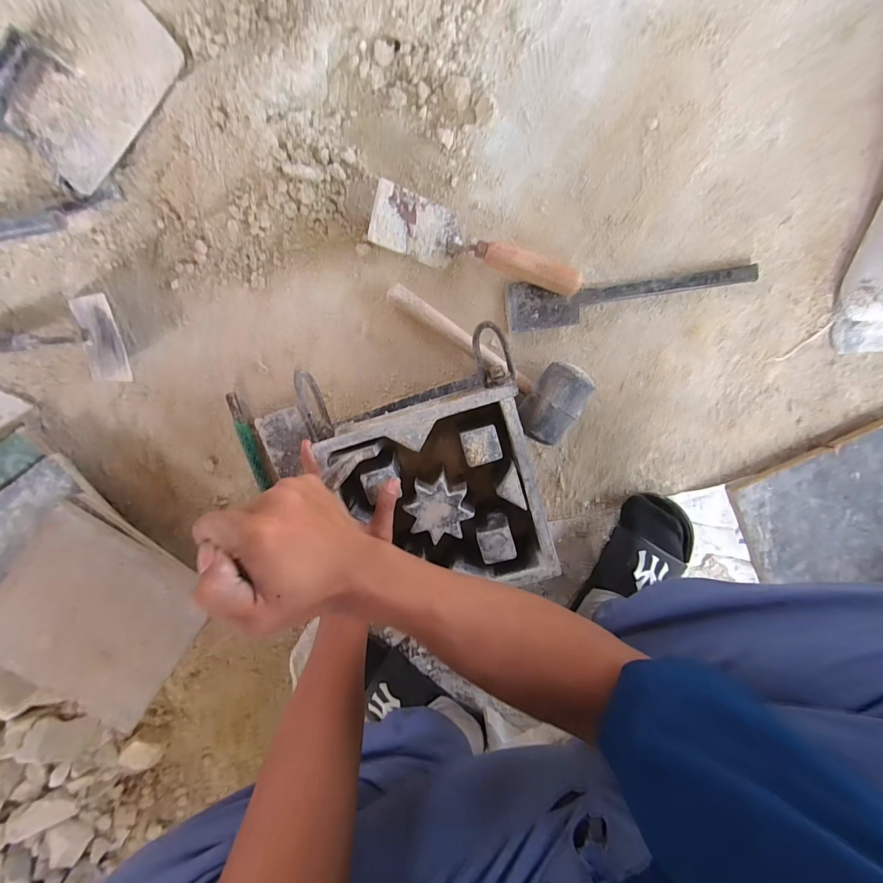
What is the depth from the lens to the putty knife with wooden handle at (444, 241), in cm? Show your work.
Edge pixels: (373, 201), (573, 295)
Physical span parallel to the image plane ~ 27.7 cm
Span in pixels = sqrt((573 - 373)**2 + (295 - 201)**2) = 221 px
Focal length ~ 370 px
Distance = focal length * physical span / span in pixels = 370 * 27.7 / 221 = 46.4 cm
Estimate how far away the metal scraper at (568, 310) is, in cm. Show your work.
Edge pixels: (505, 301), (756, 280)
Physical span parallel to the image plane ~ 33.3 cm
Span in pixels = sqrt((756 - 505)**2 + (301 - 280)**2) = 252 px
Distance = focal length * physical span / span in pixels = 370 * 33.3 / 252 = 48.9 cm
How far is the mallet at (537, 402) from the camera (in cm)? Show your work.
Edge pixels: (397, 283), (559, 442)
Physical span parallel to the image plane ~ 29.1 cm
Span in pixels = sqrt((559 - 397)**2 + (442 - 283)**2) = 227 px
Distance = focal length * physical span / span in pixels = 370 * 29.1 / 227 = 47.4 cm
